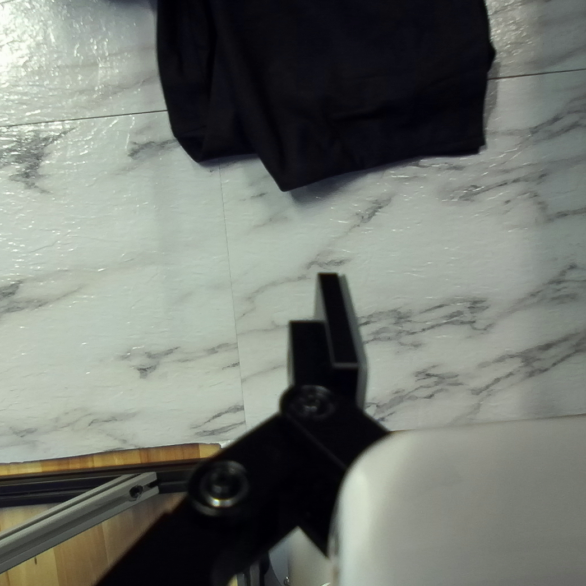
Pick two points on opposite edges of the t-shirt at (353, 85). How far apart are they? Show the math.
Actual span: about 24.4 cm
Edge pixels: (162, 85), (486, 85)
Span in pixels = 486 - 162 = 324 px
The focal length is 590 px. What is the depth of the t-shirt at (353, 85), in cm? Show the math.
Depth = focal length * actual span / span in pixels = 590 * 24.4 / 324 = 44.4 cm
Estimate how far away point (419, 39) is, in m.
0.444
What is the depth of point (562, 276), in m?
0.477
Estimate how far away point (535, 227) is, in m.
0.471
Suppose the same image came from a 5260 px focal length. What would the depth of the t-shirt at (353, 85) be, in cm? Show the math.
Depth = focal length * actual span / span in pixels = 5260 * 24.4 / 324 = 396.1 cm
